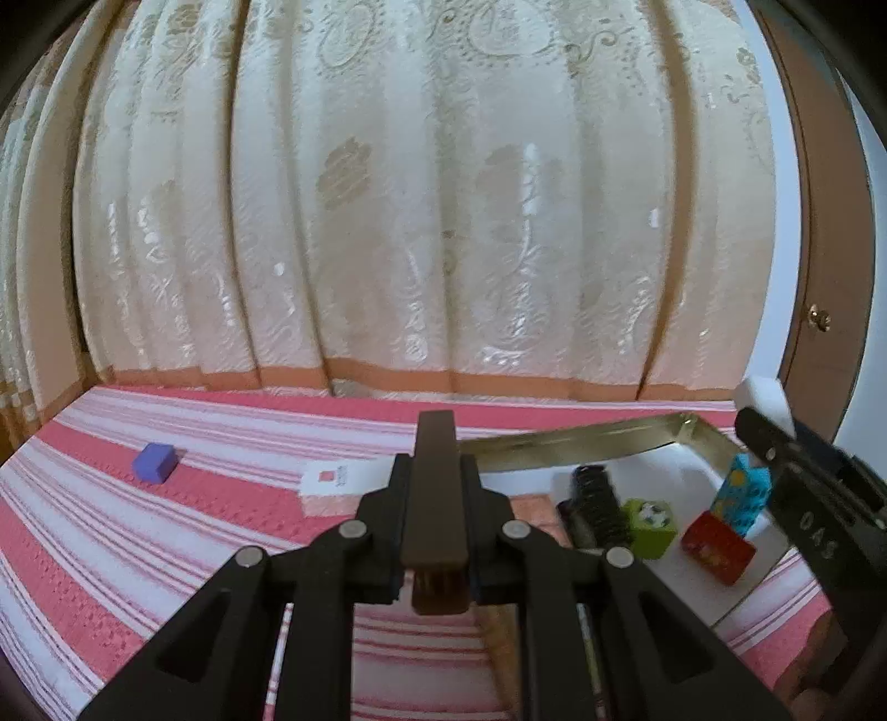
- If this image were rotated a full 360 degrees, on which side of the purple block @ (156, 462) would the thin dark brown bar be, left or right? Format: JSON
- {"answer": "right"}
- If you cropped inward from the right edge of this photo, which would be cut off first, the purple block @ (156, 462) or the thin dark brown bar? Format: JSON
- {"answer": "the thin dark brown bar"}
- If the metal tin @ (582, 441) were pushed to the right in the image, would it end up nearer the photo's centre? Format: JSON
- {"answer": "no"}
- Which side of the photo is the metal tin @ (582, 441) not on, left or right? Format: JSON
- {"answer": "left"}
